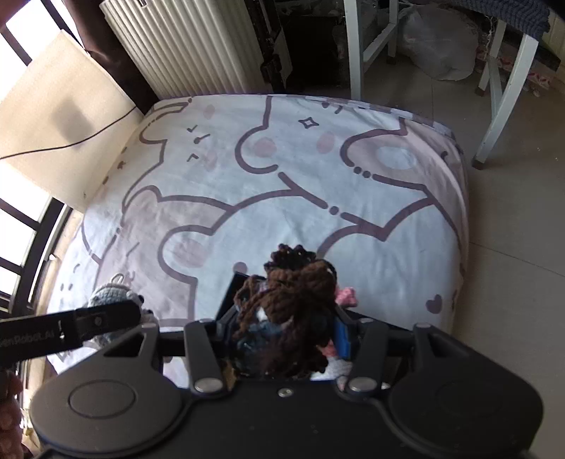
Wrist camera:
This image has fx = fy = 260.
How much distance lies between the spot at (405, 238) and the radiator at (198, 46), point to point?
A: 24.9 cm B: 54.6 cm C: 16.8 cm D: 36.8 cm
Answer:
B: 54.6 cm
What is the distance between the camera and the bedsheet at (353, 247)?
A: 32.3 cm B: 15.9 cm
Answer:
A: 32.3 cm
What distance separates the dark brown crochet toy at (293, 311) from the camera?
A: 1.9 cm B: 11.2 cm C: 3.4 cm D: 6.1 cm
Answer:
B: 11.2 cm
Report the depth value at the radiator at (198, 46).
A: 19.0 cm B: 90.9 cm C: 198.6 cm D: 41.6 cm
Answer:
D: 41.6 cm
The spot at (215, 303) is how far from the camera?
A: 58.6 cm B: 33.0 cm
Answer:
B: 33.0 cm
